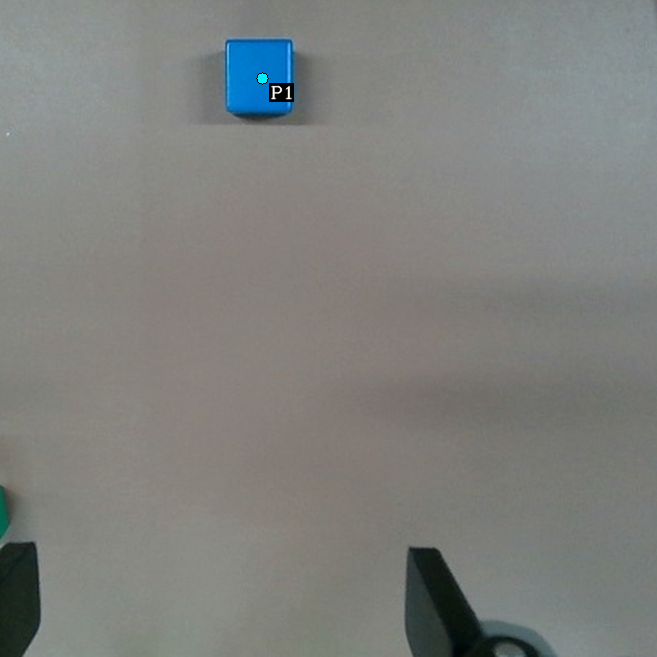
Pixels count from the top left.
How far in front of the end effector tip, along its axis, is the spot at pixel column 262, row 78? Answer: About 31.9 centimeters along the axis.
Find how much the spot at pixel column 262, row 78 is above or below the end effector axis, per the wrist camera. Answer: That's 21.1 centimeters up, gripper frame.
